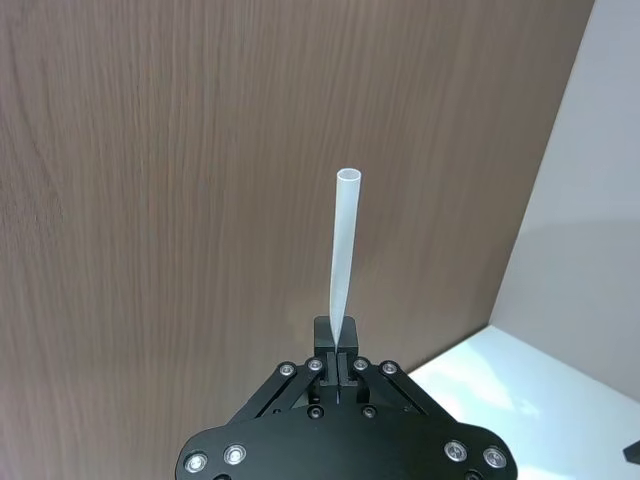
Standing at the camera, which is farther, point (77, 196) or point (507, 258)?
point (507, 258)

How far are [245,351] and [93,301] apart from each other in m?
0.142

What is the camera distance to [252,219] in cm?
29.8

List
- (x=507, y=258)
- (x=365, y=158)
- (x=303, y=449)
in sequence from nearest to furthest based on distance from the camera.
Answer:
(x=303, y=449), (x=365, y=158), (x=507, y=258)

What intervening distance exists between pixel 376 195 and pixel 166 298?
0.215 m

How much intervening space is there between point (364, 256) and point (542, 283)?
429 mm

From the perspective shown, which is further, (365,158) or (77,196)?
(365,158)

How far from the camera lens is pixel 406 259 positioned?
469mm

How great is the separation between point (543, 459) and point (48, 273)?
0.565 meters

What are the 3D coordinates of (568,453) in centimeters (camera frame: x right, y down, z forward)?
(32.1, 27.2, 50.1)

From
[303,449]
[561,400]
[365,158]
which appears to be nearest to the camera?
[303,449]

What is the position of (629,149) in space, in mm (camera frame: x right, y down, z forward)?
(434, -129, 544)

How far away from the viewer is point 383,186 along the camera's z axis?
1.276ft

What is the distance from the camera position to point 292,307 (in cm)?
36.7

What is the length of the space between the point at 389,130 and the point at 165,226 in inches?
8.62

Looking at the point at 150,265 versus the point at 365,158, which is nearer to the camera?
the point at 150,265

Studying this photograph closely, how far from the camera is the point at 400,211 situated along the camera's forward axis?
1.391 ft

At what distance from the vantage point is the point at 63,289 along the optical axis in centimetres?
22.7

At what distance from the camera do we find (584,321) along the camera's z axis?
0.636 metres

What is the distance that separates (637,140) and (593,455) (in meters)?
0.425

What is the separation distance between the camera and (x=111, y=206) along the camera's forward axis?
0.227 metres

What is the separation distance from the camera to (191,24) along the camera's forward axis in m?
0.219

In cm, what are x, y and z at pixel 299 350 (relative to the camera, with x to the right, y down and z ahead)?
(-2.0, 11.0, 39.8)
